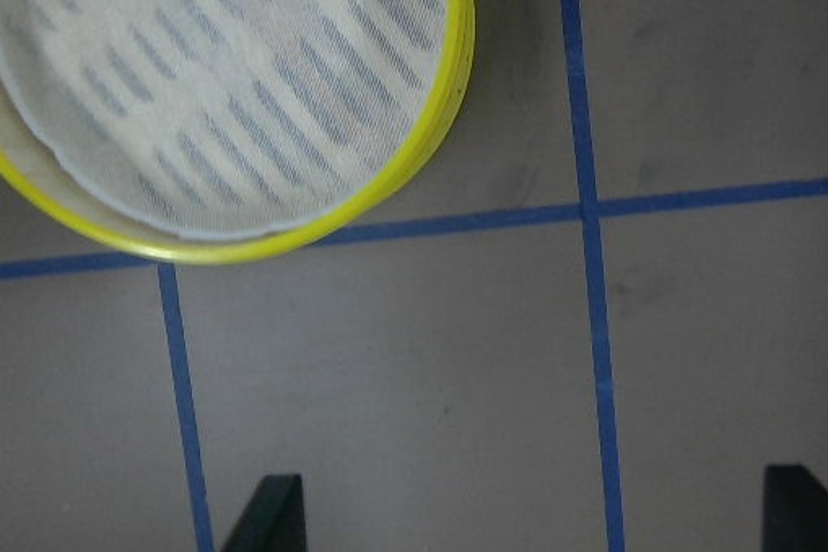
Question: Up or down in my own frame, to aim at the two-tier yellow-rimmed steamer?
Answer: up

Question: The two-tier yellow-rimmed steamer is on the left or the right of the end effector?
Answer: left

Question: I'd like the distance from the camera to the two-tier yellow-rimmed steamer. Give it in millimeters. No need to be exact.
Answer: 332

